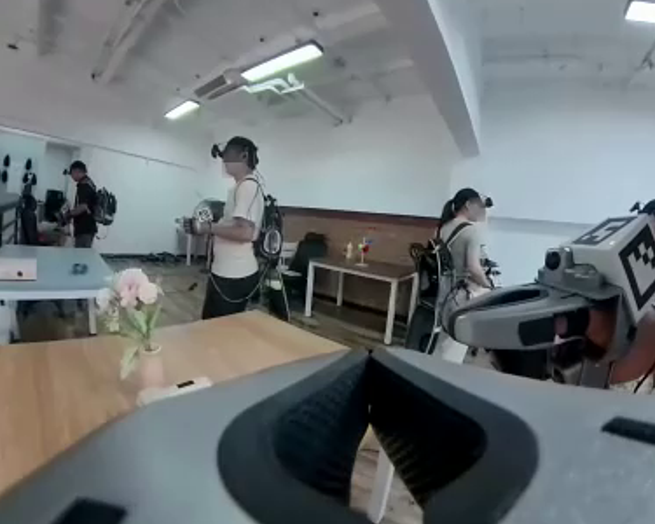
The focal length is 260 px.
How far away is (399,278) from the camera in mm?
2687

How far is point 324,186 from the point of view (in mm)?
3968

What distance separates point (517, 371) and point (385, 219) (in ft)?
11.084

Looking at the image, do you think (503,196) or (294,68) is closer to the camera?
(503,196)

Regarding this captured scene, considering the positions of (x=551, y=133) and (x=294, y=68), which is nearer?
(x=551, y=133)

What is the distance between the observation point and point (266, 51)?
2846 mm

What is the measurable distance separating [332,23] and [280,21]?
649 mm

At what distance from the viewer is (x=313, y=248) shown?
12.933ft

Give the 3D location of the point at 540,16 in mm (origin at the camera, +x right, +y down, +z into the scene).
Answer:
(1879, -2167, 1258)

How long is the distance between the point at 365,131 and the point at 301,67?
1280 millimetres

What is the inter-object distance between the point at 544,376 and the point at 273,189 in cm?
481.5

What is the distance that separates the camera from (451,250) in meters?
1.693

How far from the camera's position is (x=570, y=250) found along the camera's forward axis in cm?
17.7

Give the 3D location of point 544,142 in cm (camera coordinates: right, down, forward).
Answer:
(234.4, -124.6, 208.9)

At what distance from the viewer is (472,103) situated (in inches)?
68.71

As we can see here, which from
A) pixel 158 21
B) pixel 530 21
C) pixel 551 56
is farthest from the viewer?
pixel 158 21

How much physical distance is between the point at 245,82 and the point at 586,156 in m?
4.089

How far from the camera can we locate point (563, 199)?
2.069 m

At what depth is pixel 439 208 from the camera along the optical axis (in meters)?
2.975

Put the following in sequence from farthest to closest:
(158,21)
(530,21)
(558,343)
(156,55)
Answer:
(156,55), (158,21), (530,21), (558,343)

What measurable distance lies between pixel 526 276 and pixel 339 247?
2.527m

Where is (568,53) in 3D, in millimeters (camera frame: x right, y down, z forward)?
(2463, -2096, 1498)

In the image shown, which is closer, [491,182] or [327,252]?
[491,182]
